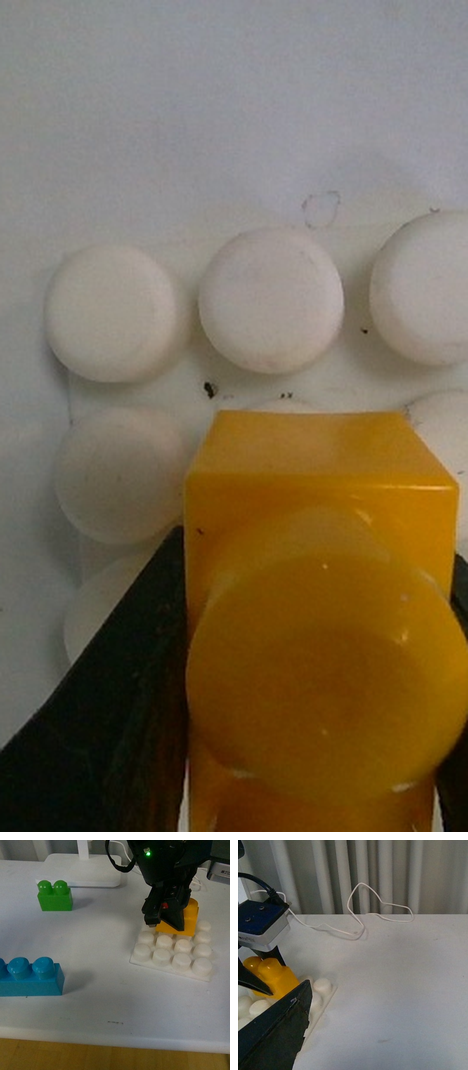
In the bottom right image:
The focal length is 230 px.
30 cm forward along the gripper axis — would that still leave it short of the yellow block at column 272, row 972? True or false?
False
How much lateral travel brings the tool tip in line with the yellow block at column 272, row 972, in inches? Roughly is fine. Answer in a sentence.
The lateral move that lines the hand up with the yellow block at column 272, row 972 is 6 in to the left.
